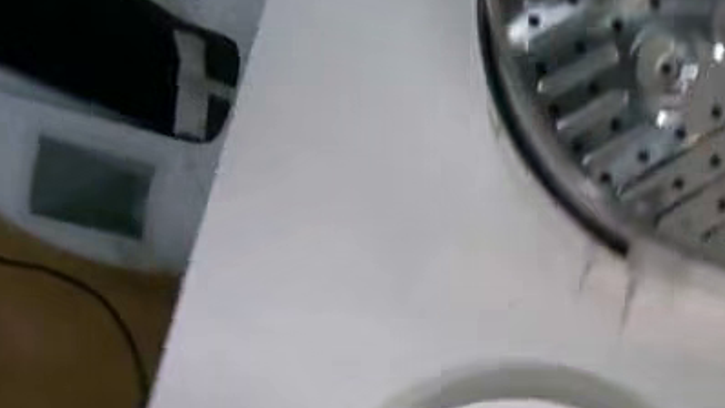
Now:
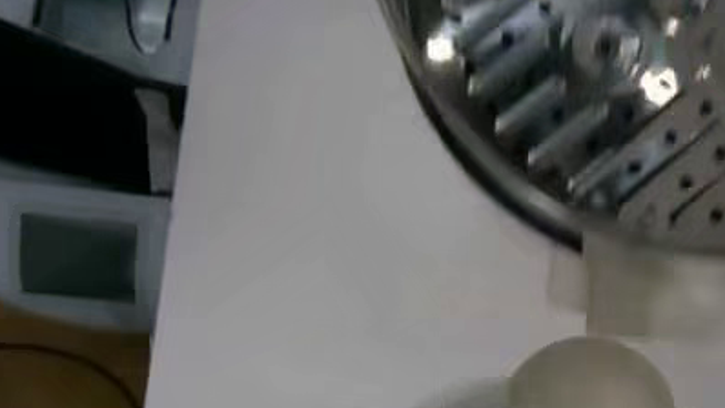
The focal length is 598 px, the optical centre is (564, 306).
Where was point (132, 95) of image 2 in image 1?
[170, 37]
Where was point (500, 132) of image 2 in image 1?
[561, 131]
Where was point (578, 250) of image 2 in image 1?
[621, 253]
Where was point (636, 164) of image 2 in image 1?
[681, 181]
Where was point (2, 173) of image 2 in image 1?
[25, 93]
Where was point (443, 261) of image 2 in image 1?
[473, 244]
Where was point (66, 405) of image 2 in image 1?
[51, 332]
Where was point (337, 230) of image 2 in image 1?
[377, 200]
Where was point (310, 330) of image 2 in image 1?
[337, 291]
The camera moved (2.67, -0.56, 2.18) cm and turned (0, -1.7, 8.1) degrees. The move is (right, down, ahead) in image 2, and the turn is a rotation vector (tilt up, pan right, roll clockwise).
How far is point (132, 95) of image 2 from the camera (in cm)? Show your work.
In image 1: (170, 37)
Lens distortion: small
Without the rotation = (170, 37) rotated by (0, 1.7, -8.1) degrees = (162, 98)
Parallax in x = 162 - 132 = 30 px
Pixels from centre = 162 - 564 = -402 px
Depth = (focal length × move right - pixels from centre × move ahead) / parallax = (598 × 2.67 - (-402) × 2.18) / 30 = (1596.66 - (-876.36)) / 30 = 2473.02 / 30 = 82.4 cm
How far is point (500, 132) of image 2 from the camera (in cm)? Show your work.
In image 1: (561, 131)
Lens distortion: small
Without the rotation = (561, 131) rotated by (0, 1.7, -8.1) degrees = (554, 132)
Parallax in x = 554 - 500 = 54 px
Pixels from centre = 554 - 564 = -10 px
Depth = (focal length × move right - pixels from centre × move ahead) / parallax = (598 × 2.67 - (-10) × 2.18) / 54 = (1596.66 - (-21.8)) / 54 = 1618.46 / 54 = 30.0 cm
